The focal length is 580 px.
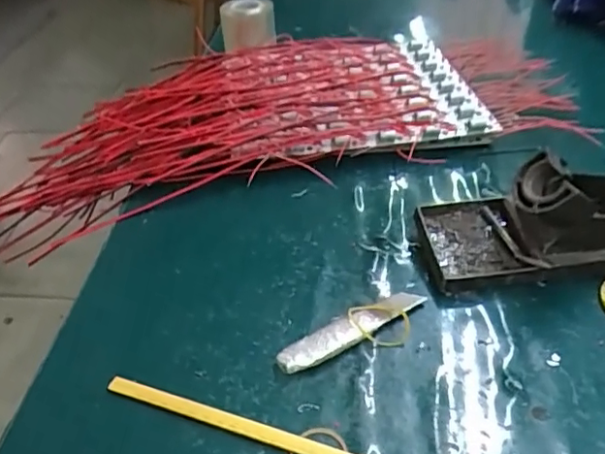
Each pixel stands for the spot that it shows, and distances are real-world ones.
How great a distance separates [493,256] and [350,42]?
0.339 metres

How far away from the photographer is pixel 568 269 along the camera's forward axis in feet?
1.296

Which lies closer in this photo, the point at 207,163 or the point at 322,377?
the point at 322,377

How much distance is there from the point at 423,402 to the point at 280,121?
300mm

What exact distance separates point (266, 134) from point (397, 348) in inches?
9.10

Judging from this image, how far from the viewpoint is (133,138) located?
533 millimetres

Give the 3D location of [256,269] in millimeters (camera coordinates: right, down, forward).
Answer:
(-34, 31, 427)

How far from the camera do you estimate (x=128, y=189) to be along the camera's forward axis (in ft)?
1.675

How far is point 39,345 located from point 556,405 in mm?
1264

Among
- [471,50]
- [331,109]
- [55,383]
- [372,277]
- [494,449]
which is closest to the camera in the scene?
[494,449]

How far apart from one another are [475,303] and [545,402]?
0.259ft

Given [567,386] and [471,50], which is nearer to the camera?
[567,386]

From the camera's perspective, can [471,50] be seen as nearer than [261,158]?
No

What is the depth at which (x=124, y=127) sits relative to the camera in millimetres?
544

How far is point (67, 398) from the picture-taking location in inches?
13.34

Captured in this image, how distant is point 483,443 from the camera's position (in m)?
0.312

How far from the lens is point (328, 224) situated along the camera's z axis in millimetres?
461

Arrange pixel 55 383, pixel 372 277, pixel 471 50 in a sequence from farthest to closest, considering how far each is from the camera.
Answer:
pixel 471 50 → pixel 372 277 → pixel 55 383

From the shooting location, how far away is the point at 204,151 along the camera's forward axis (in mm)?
500

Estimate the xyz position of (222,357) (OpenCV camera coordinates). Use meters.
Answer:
(-0.050, 0.081, 0.357)

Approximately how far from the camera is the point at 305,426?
0.322 meters

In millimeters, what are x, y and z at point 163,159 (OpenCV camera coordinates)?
(-125, -61, 511)

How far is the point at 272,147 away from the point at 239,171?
3.5 centimetres
